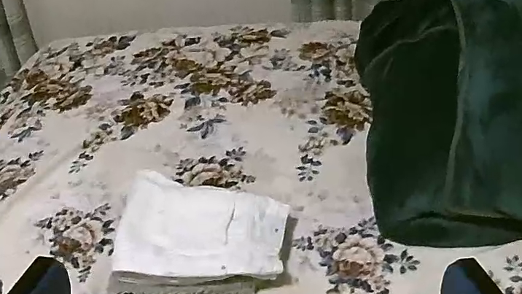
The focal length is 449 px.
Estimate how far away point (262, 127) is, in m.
1.106
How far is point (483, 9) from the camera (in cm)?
87.4
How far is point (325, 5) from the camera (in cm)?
168.8
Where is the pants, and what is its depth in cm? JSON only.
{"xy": [203, 225], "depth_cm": 75.2}
